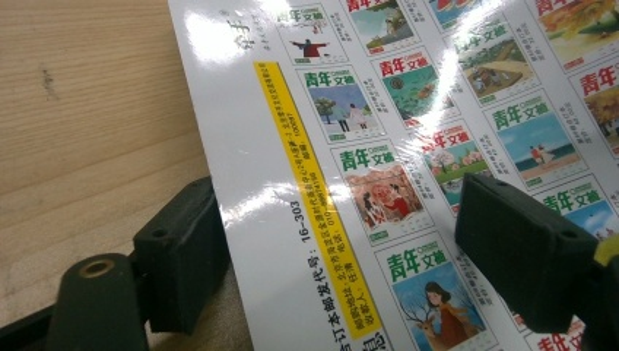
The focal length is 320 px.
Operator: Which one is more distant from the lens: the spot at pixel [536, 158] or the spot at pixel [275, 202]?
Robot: The spot at pixel [536, 158]
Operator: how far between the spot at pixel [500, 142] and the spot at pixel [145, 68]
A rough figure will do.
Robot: 139 millimetres
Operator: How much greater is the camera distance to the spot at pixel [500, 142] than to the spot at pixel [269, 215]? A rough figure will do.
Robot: 28 millimetres
